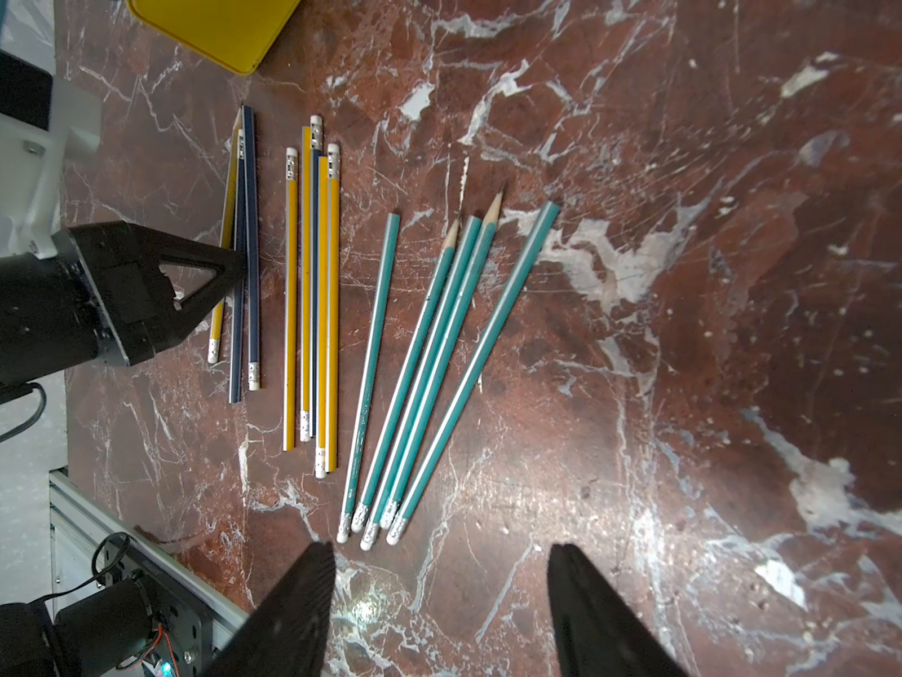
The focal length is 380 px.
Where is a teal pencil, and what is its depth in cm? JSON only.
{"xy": [548, 212], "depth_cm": 16.5}
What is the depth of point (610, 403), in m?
0.16
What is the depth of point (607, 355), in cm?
16.1
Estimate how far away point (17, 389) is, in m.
0.19
